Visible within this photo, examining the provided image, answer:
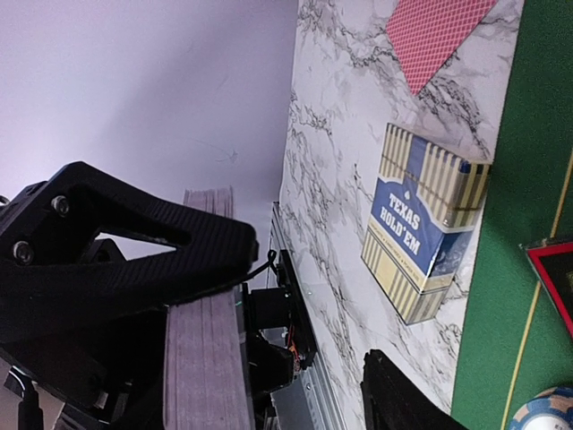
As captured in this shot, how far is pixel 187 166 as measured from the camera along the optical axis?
531 mm

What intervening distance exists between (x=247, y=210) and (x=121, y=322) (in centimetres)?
49.1

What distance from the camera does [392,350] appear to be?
7.49 inches

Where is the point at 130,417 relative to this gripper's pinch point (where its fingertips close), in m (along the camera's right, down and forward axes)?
(-0.036, -0.004, -0.038)

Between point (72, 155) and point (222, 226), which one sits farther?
point (72, 155)

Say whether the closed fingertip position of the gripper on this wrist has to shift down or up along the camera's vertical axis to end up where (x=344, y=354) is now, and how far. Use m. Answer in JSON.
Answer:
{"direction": "down", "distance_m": 0.085}

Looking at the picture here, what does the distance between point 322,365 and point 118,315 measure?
0.331 metres

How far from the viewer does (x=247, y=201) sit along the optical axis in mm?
598

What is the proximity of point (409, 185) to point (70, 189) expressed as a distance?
145mm

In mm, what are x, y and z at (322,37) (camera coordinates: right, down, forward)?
(47, -189, 294)

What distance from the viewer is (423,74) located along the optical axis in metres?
0.148

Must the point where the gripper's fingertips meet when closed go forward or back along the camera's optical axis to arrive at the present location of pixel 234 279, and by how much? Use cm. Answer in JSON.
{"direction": "back", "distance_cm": 2.6}

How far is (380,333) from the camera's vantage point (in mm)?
209

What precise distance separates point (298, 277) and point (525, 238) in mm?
370

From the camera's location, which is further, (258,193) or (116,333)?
(258,193)

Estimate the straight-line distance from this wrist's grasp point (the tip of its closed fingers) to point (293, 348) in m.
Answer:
0.371

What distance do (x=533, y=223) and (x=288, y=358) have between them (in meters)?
0.109

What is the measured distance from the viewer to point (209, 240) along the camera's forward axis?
0.072m

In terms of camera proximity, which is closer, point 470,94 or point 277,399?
point 470,94

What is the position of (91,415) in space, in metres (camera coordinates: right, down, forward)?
(-0.088, 0.095, 0.104)

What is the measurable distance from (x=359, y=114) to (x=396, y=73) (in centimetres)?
5.9

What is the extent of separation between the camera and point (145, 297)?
0.202ft

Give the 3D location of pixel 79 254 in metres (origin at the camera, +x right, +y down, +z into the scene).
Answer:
(-0.066, 0.014, 0.087)

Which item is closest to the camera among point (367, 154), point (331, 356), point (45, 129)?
point (367, 154)

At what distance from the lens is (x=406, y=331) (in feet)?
0.577

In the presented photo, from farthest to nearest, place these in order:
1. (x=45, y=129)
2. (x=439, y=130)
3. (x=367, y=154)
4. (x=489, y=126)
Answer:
(x=45, y=129), (x=367, y=154), (x=439, y=130), (x=489, y=126)

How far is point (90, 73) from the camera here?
1.301 ft
